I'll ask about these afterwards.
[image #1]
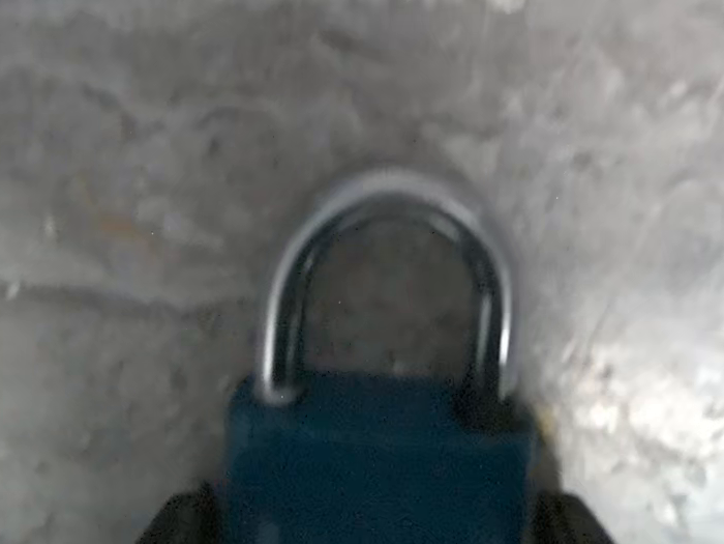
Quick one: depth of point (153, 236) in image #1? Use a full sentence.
The camera sees point (153, 236) in image #1 at a depth of 9.1 centimetres.
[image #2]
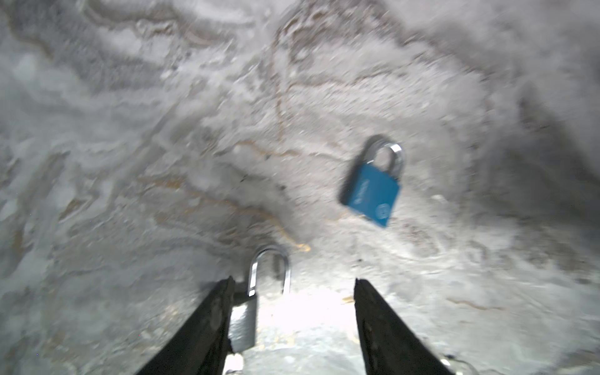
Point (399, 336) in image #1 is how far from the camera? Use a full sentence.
The z-distance from the camera to point (399, 336) in image #1 is 9.4 centimetres.
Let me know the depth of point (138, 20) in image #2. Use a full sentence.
Seen from the camera, point (138, 20) in image #2 lies at a depth of 13.6 centimetres.
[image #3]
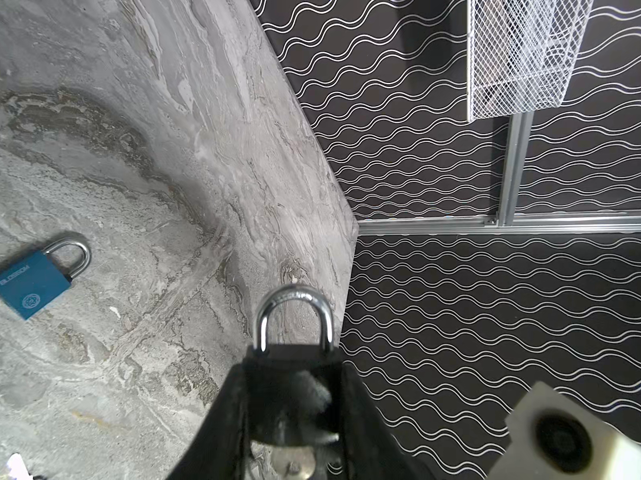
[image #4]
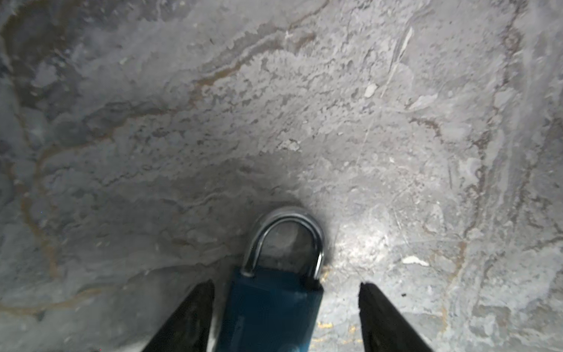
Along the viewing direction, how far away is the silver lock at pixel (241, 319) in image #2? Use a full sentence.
The silver lock at pixel (241, 319) in image #2 has a depth from the camera of 12.8 centimetres.
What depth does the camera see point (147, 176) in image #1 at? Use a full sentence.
Relative to the camera, point (147, 176) in image #1 sits at a depth of 8.9 centimetres.
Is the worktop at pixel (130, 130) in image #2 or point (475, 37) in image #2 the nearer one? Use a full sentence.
Between the worktop at pixel (130, 130) in image #2 and point (475, 37) in image #2, the one closer to the camera is the worktop at pixel (130, 130) in image #2.
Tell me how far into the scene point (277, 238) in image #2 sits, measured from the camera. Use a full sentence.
The distance between the lens and point (277, 238) in image #2 is 14.6 centimetres.
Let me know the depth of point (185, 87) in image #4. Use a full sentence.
In camera coordinates, point (185, 87) in image #4 has a depth of 9.2 centimetres.
